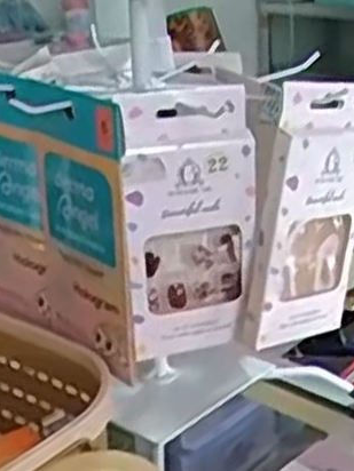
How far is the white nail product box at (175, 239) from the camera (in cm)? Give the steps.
Edges: (182, 86), (201, 348)
Actual size ≈ 13.7 cm
Apparent size = √((201 - 182)² + (348 - 86)²) = 263 px
Focal length ≈ 900 px
Distance = focal length · actual size / apparent size = 900 · 13.7 / 263 = 46.9 cm
